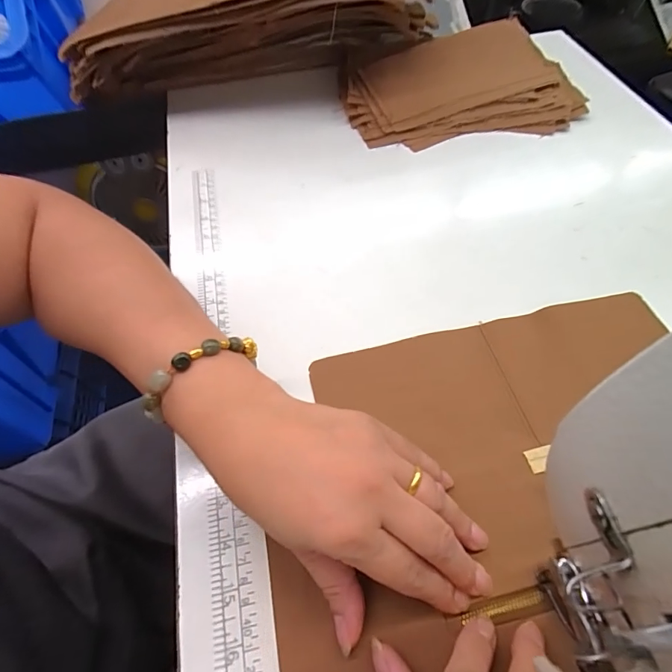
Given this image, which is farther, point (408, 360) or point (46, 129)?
point (46, 129)

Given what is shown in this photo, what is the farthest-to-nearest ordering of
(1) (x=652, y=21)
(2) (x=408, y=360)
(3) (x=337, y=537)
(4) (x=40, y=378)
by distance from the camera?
(1) (x=652, y=21) > (4) (x=40, y=378) > (2) (x=408, y=360) > (3) (x=337, y=537)

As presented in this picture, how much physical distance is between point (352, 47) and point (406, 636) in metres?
0.57

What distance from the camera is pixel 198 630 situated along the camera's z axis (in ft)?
0.74

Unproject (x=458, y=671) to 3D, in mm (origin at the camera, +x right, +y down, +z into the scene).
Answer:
(54, 148, 183)

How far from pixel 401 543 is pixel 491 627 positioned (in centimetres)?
7.1

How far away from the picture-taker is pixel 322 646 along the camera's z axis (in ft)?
0.71

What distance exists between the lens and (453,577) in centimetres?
21.1

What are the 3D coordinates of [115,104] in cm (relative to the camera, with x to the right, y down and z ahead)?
(-27.0, -28.5, 51.4)

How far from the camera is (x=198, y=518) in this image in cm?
25.5

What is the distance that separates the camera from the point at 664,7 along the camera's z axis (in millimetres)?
717

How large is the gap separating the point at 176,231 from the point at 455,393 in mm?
281

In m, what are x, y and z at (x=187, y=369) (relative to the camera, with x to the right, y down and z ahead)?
(-0.082, 0.018, 0.233)

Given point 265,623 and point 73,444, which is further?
point 73,444

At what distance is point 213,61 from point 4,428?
53.5cm

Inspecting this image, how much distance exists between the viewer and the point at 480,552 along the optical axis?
234mm

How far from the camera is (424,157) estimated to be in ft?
1.42

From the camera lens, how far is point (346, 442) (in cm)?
21.1

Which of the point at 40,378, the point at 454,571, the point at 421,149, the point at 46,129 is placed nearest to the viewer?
the point at 454,571

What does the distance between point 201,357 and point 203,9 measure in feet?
1.20

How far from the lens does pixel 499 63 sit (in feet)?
1.54

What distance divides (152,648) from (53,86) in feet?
1.98

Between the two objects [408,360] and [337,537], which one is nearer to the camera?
[337,537]
